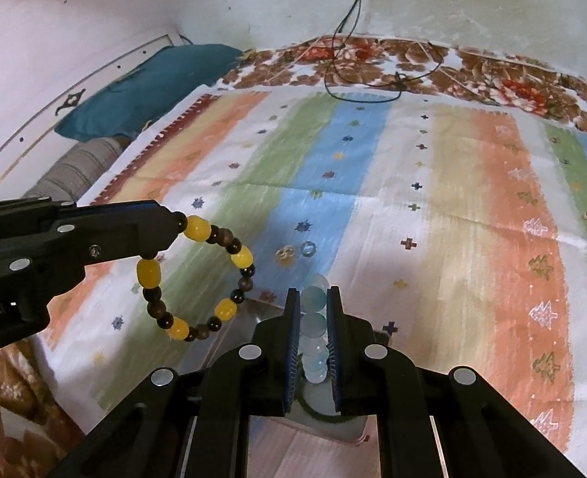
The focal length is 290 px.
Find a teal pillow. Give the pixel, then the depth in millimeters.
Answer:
(142, 89), 717 millimeters

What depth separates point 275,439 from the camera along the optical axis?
8.39 inches

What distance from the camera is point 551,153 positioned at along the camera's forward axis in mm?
384

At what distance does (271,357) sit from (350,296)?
9.27 inches

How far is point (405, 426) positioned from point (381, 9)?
103.1 cm

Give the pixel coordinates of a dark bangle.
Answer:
(318, 416)

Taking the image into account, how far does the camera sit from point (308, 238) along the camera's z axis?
37.0cm

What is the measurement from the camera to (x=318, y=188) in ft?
1.411

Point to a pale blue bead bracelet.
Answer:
[315,323]

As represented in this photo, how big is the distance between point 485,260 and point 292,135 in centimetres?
42.1

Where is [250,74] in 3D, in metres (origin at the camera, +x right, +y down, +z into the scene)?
(-0.154, -0.545, 0.836)

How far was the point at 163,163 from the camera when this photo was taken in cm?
58.6

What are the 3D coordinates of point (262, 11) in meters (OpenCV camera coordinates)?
(-0.137, -0.852, 0.824)

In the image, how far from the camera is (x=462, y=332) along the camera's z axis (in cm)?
24.4

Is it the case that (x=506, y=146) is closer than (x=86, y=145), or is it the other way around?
(x=506, y=146)

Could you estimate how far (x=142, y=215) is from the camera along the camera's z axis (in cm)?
10.1

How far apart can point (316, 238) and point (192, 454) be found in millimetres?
332

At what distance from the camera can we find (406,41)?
0.703 metres

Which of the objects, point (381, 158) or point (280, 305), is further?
point (381, 158)

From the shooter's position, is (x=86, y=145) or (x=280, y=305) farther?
(x=86, y=145)
